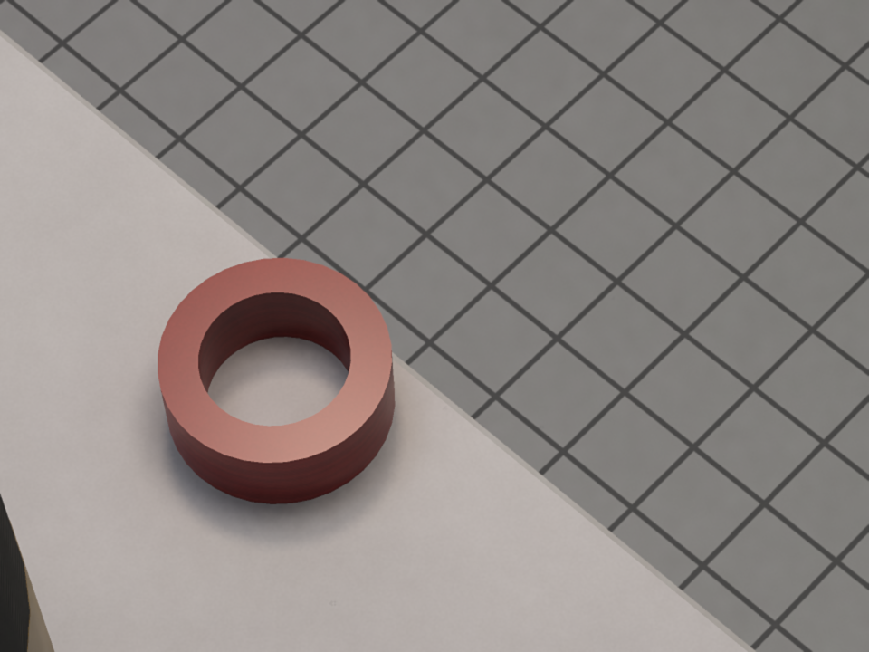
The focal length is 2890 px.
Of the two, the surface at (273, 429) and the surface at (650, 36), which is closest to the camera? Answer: The surface at (273, 429)
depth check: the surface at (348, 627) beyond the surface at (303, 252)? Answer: No
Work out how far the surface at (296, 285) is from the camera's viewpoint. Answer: 0.611 metres
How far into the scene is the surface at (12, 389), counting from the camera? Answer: 0.622 metres
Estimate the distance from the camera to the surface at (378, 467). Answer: 0.611 metres
